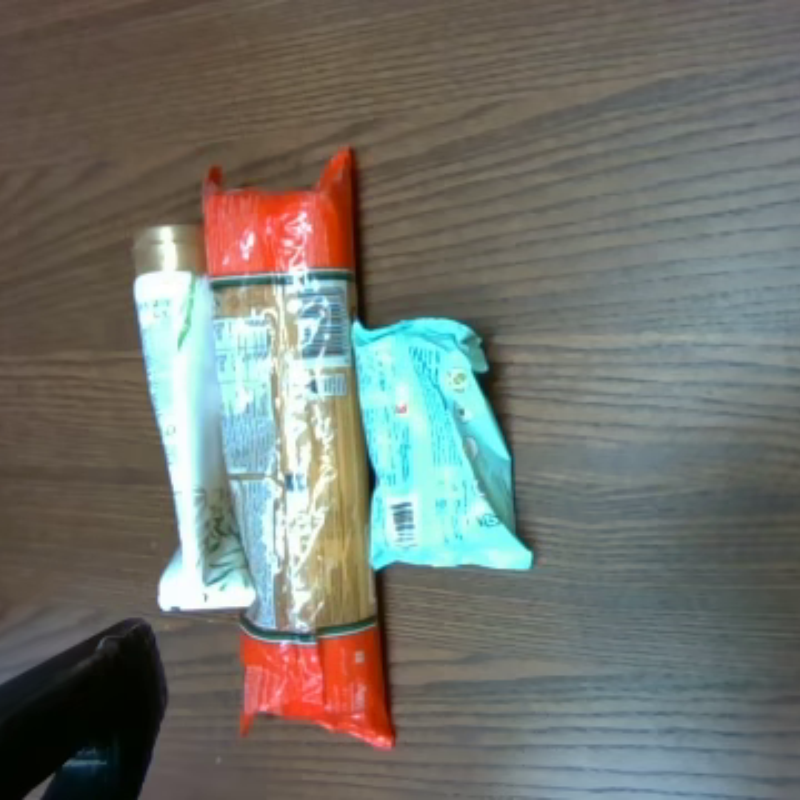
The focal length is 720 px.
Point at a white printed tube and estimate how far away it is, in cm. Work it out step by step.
Location: (207, 585)
Edges: (176, 228), (206, 606)
Size in pixels = √((206 - 176)² + (606 - 228)²) = 379 px
Physical size ≈ 20.0 cm
Distance from the camera = focal length · physical size / size in pixels = 720 · 20.0 / 379 = 38.0 cm
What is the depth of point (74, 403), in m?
0.455
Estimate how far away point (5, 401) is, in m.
0.473
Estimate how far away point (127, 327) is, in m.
0.441
